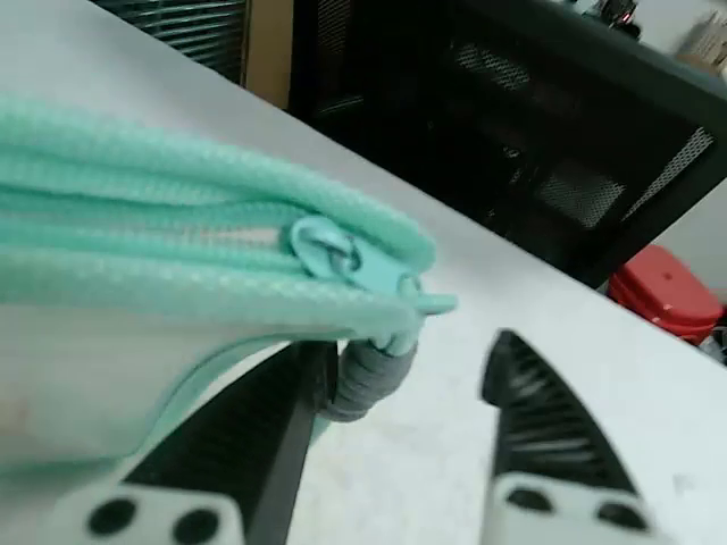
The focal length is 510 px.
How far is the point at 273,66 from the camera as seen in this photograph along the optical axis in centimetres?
113.9

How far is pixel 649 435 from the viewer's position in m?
0.396

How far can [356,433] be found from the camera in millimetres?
300

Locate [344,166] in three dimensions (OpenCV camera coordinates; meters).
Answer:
(-0.032, -0.111, 0.533)

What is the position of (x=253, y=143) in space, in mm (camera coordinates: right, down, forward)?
(-120, -128, 507)

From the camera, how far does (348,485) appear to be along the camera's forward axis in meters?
0.274

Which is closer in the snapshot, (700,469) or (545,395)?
(545,395)

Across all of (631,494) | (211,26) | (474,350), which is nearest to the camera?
(631,494)

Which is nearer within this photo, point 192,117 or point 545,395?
point 545,395

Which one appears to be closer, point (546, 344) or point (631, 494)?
point (631, 494)

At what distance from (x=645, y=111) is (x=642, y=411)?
0.787 ft

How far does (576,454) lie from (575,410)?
0.014 meters

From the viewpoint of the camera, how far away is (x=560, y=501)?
78mm

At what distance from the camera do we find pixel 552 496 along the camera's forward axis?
7.9 centimetres

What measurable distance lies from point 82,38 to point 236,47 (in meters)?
0.616

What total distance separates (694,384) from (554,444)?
0.461 meters

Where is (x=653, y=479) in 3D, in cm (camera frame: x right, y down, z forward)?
(19.6, 14.6, 36.2)

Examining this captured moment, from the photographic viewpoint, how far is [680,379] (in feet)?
1.523

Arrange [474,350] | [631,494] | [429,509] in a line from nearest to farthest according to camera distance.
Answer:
[631,494]
[429,509]
[474,350]

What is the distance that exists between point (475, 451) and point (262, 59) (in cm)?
103.7

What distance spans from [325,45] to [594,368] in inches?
16.69

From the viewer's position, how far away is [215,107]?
0.533 m

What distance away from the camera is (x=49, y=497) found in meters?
0.219
